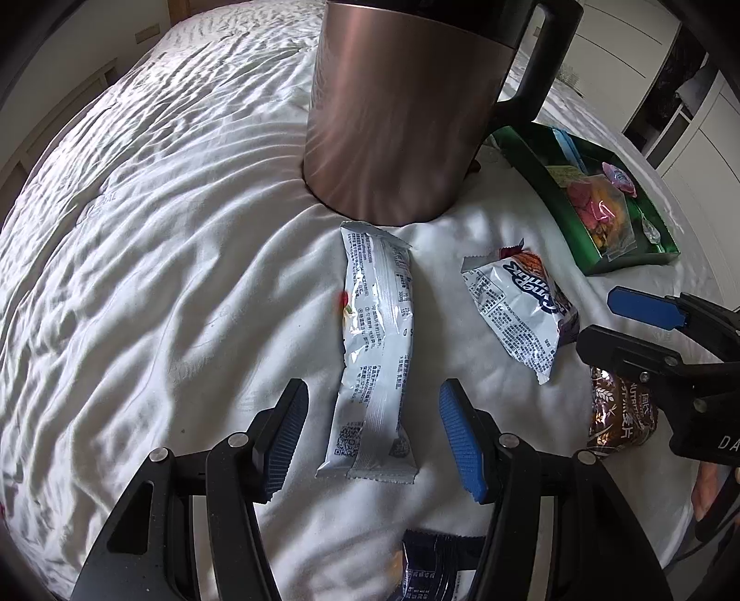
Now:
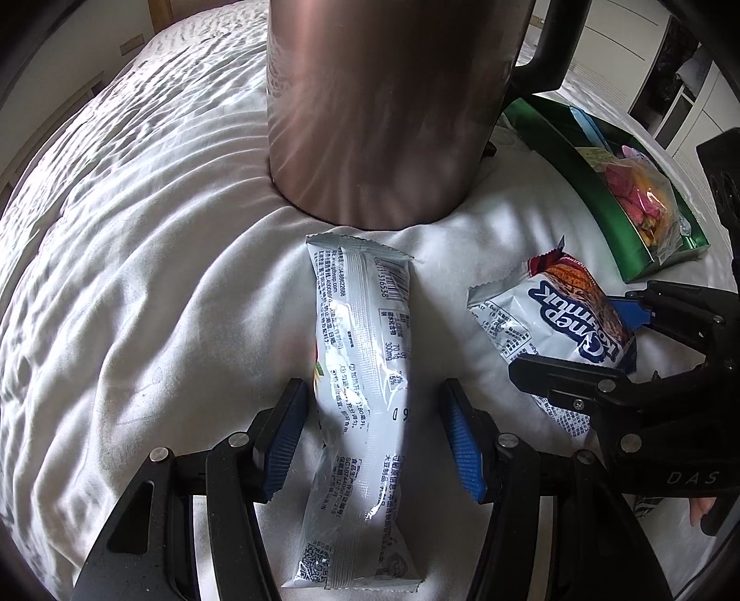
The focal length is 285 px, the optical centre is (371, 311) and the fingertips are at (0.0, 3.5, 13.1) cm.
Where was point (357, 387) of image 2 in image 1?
[376, 320]
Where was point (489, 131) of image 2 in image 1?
[473, 151]
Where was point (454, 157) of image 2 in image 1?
[444, 173]
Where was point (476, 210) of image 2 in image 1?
[458, 214]
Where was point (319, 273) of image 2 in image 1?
[352, 247]
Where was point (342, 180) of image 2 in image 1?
[362, 186]
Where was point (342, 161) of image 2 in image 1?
[363, 170]
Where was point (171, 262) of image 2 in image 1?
[237, 235]
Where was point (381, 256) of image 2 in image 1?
[392, 242]
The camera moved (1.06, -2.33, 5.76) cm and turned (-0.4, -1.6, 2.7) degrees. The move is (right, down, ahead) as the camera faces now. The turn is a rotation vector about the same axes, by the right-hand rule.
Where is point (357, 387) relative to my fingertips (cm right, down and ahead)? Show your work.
Match in image 1: (376, 320)
Lens distortion: small
Without the rotation = (376, 320) rotated by (0.4, 1.6, -2.7) degrees = (384, 318)
Shift in y = 318 − 387 = -69 px
Pixels from centre = 318 − 311 = 7 px
Depth = (focal length × move down − pixels from centre × move ahead) / shift = (285 × (-2.33) − 7 × 5.76) / (-69) = (-664.05 − 40.32) / (-69) = -704.37 / (-69) = 10.2 cm
Right of the camera = (x − centre x) × depth / focal length = (357 − 371) × 10.2 / 285 = -0.5 cm
Down from the camera = (y − centre y) × depth / focal length = (387 − 311) × 10.2 / 285 = 2.7 cm
From the fingertips = (right, down, depth) − fingertips = (-0.5, 2.7, 10.2) − (0.0, 3.5, 13.1) = (-0.5, -0.8, -2.9) cm
Between the fingers? maybe
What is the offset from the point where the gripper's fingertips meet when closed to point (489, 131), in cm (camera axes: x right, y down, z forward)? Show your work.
Match in image 1: (473, 151)
Lens distortion: too large to triangulate
Estimated depth ≈ 13.6 cm
Right of the camera ≈ 7.1 cm
Down from the camera ≈ -10.9 cm
From the fingertips = (right, down, depth) − fingertips = (7.1, -10.9, 13.6) − (0.0, 3.5, 13.1) = (7.1, -14.4, 0.5) cm
Between the fingers? no
